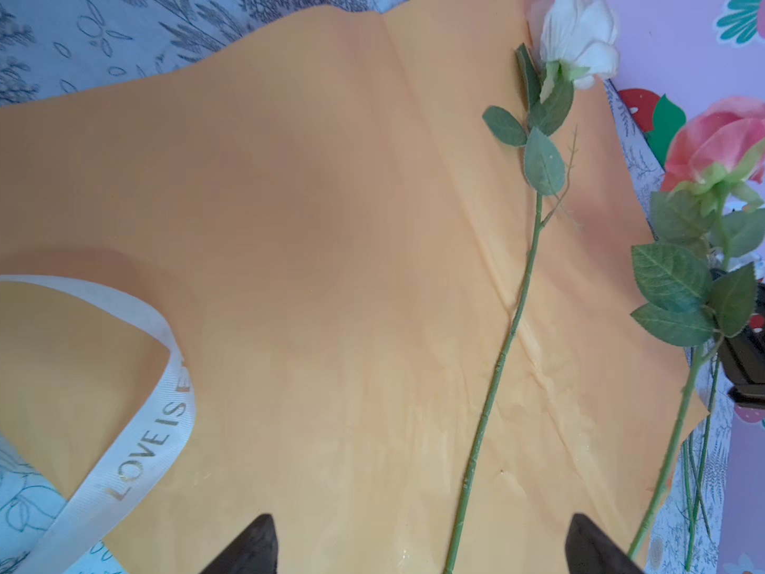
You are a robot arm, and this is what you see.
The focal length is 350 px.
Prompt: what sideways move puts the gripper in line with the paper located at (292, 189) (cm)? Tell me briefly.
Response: 7.5 centimeters to the left or so.

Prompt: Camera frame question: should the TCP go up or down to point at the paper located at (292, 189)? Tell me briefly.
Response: In the picture, up.

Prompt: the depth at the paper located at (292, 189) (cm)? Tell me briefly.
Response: Roughly 20.6 centimeters from the viewpoint.

